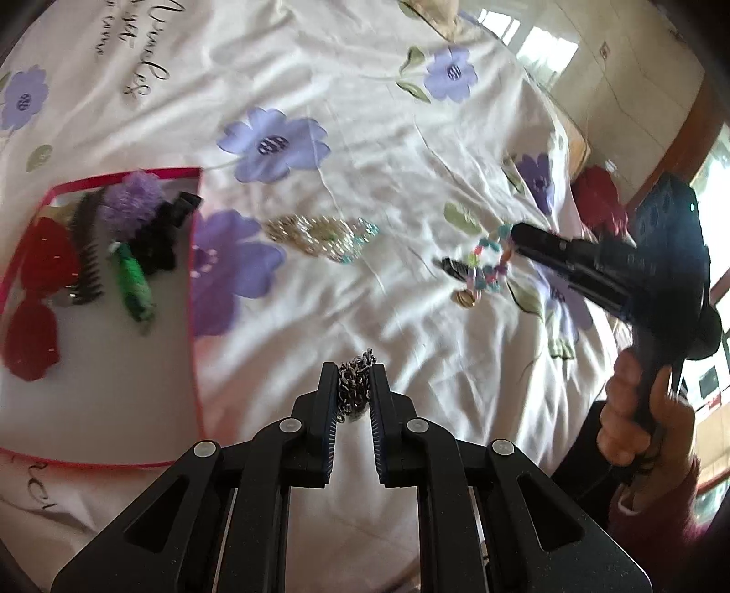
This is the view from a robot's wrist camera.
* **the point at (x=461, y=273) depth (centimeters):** 30.9
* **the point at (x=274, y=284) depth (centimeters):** 22.9
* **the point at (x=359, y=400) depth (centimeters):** 11.6
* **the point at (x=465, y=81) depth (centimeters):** 49.4
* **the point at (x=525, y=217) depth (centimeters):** 50.3
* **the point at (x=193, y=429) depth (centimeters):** 14.2
